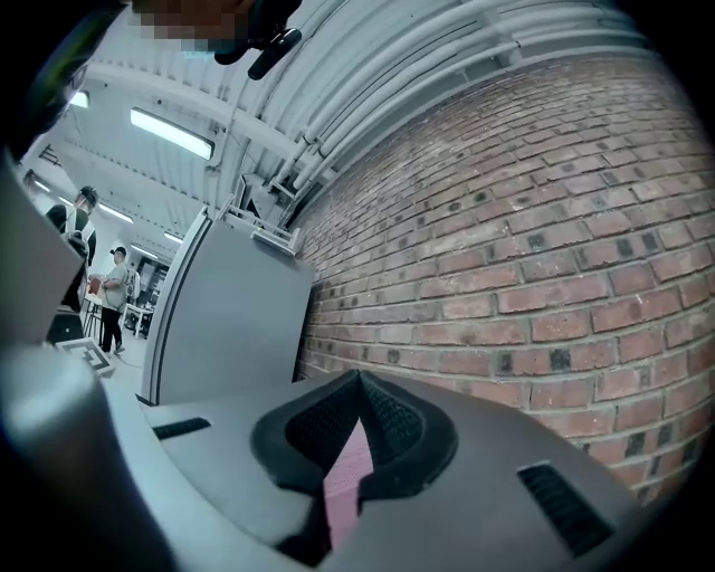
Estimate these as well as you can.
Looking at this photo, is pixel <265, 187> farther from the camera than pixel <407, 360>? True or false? True.
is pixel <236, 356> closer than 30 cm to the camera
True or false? False.
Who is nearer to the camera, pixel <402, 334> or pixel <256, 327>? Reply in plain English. Of pixel <402, 334> and pixel <256, 327>, the shallower in depth is pixel <402, 334>.
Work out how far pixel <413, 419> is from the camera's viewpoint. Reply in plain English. The camera is separated from pixel <413, 419> by 5.8 cm.
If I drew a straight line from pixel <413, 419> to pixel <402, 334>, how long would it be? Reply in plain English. The distance separating pixel <413, 419> and pixel <402, 334> is roughly 38.3 cm.
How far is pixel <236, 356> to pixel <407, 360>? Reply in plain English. The distance from pixel <236, 356> to pixel <407, 360> is 56.3 cm.
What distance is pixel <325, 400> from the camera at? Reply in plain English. The camera sees pixel <325, 400> at a depth of 7.1 cm.
